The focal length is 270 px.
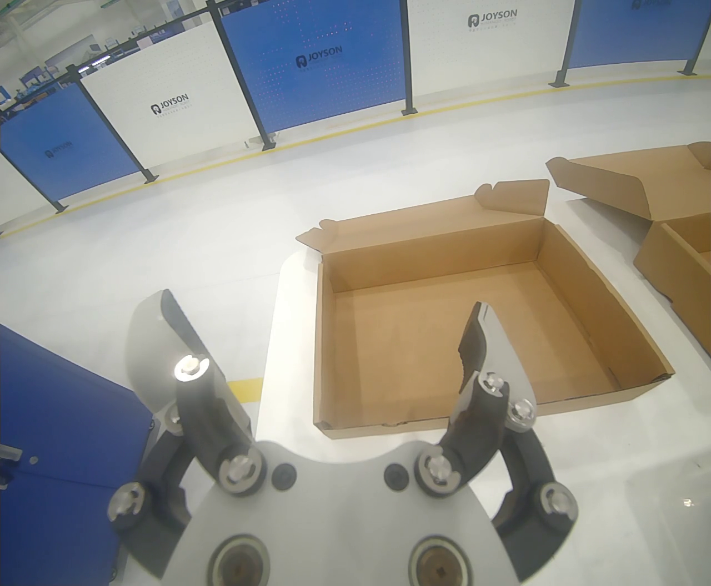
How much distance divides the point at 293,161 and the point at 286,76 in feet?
2.563

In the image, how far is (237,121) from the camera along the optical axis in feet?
8.805

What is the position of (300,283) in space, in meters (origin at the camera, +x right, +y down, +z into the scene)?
(-0.073, -0.016, 0.449)

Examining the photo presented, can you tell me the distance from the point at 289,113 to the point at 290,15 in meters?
0.785

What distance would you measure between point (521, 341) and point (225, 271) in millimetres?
1712

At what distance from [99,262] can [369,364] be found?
2.783m

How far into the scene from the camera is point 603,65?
7.525 ft

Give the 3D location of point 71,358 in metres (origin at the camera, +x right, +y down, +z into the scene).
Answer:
(-1.676, 0.401, 1.521)

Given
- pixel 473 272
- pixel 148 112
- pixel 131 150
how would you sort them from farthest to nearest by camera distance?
pixel 131 150, pixel 148 112, pixel 473 272

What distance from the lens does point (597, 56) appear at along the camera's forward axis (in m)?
2.225

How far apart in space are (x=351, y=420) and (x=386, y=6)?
119.05 inches

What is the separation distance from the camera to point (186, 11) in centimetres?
201.0

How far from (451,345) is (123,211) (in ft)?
11.532

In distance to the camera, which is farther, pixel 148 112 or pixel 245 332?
pixel 148 112

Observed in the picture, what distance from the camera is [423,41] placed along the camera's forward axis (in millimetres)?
2209

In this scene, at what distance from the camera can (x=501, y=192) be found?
464mm

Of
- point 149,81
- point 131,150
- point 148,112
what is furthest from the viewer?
point 131,150

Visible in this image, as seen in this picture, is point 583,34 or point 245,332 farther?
point 583,34

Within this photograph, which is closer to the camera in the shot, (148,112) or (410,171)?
(410,171)

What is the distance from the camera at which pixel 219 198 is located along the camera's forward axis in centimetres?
235.7

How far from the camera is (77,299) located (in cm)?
187.5

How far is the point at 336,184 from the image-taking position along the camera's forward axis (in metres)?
2.067

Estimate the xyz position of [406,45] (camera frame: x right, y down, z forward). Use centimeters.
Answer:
(55.4, -218.9, 222.1)
